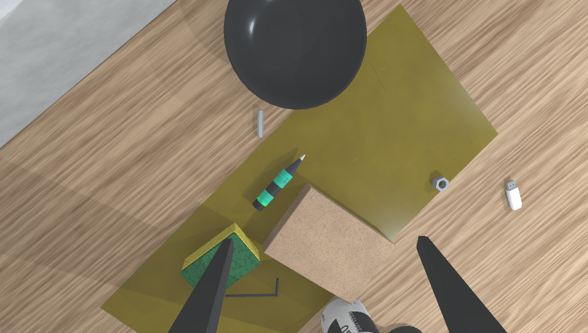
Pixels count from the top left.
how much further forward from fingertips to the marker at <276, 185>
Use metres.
0.235 m
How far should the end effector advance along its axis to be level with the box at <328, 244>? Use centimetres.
20.7 cm
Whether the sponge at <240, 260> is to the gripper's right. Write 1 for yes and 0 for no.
0
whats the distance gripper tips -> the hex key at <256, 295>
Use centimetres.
35.3 cm
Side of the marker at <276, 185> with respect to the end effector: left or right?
Left
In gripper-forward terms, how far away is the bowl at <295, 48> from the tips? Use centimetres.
31.2 cm
